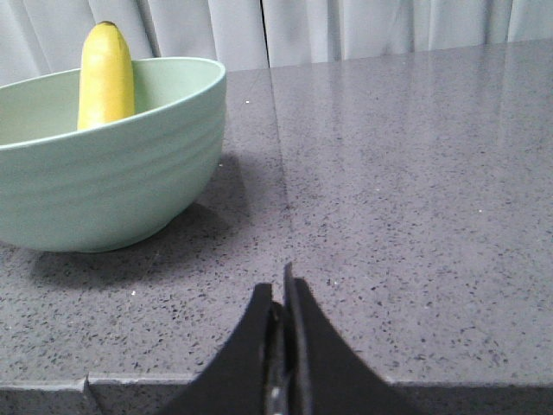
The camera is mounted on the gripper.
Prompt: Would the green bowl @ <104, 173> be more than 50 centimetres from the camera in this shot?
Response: nope

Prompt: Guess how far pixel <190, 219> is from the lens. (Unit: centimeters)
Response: That's 31.7 centimetres.

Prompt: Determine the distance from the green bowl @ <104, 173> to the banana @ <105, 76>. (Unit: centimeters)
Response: Best guess: 14.8 centimetres.

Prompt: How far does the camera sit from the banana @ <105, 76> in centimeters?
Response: About 33.1 centimetres from the camera.

